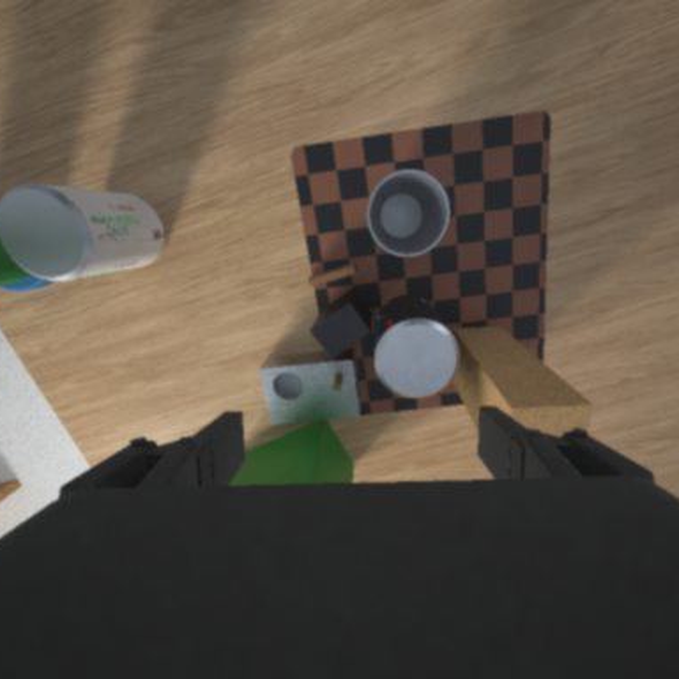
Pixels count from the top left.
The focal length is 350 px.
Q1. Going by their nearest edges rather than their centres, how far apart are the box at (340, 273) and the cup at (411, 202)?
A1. 0.039 meters

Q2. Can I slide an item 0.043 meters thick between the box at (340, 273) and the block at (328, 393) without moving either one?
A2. Yes

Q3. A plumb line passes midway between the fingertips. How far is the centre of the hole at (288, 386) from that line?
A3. 0.126 meters

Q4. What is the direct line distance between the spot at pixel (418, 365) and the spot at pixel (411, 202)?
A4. 0.170 meters

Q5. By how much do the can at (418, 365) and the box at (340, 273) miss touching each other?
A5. 0.048 meters

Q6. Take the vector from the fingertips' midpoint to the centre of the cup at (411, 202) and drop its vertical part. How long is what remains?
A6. 0.096 meters

